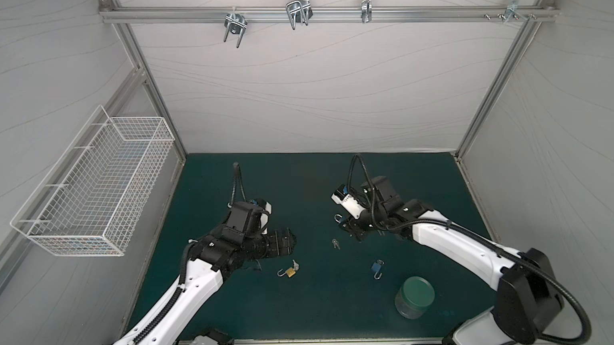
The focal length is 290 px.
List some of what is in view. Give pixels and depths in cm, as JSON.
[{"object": "small blue padlock", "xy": [376, 266], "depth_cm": 92.3}, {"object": "brass padlock with key", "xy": [290, 272], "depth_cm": 90.1}, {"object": "white wire basket", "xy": [94, 198], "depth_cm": 69.9}]
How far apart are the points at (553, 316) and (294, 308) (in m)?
0.611
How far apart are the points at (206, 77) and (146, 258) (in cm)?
65.1
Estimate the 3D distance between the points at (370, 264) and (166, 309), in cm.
63.1
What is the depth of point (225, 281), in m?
0.551
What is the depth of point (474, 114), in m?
1.132
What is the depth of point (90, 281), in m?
0.731
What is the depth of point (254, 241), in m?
0.652
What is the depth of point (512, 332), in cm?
47.3
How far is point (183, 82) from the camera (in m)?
1.005
